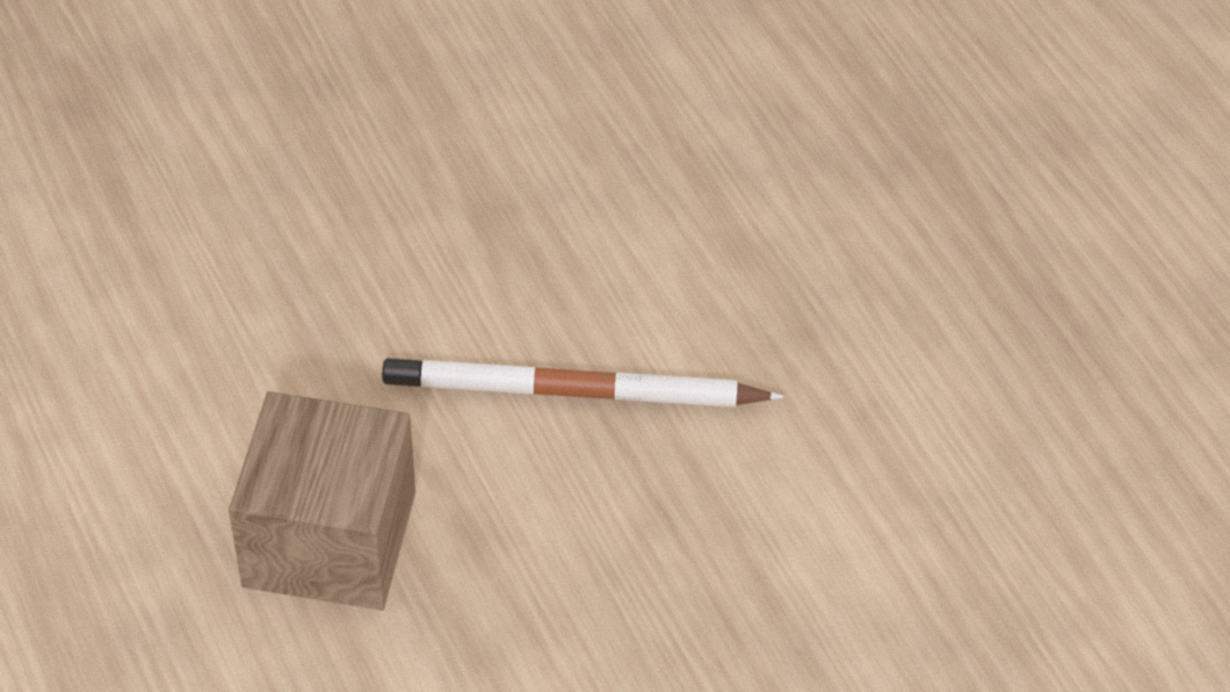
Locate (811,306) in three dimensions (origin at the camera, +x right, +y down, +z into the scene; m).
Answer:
(0.073, -0.015, 1.005)

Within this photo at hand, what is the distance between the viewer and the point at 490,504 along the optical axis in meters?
0.95

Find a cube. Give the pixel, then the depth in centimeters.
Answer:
[323,500], 88.8 centimeters

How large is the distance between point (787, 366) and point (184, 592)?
23.3 cm

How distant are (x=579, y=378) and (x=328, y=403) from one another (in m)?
0.10

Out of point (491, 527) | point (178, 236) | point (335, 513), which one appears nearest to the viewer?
point (335, 513)

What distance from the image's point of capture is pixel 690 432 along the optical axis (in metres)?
0.97

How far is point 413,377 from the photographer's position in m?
0.97

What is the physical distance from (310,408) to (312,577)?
0.06 m

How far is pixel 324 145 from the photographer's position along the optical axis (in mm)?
1050

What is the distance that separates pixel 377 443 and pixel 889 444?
0.19 meters

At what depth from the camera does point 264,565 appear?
0.91 metres

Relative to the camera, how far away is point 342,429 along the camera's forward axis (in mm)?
905

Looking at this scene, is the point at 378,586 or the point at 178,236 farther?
the point at 178,236

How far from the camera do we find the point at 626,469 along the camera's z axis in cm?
95.8

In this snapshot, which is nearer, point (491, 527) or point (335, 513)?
point (335, 513)

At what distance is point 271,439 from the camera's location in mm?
903

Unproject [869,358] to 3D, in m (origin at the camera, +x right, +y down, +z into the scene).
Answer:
(0.093, 0.005, 0.990)
